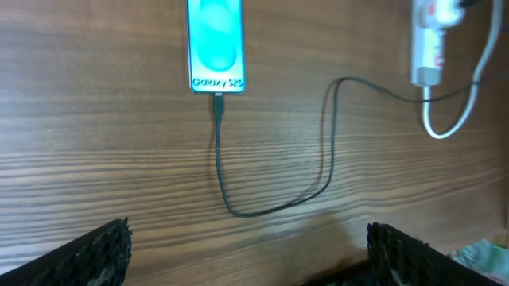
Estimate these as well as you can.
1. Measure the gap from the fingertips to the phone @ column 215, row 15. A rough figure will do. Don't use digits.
Twenty-nine centimetres.
